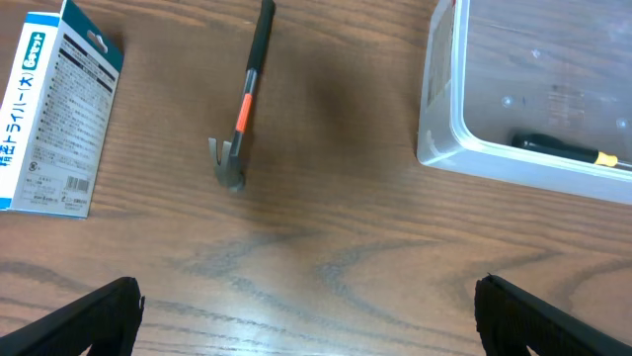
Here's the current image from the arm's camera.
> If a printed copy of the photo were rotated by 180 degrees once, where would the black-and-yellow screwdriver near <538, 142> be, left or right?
Left
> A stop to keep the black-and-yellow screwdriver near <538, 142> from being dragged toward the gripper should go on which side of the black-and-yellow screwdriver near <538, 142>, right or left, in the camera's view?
Left
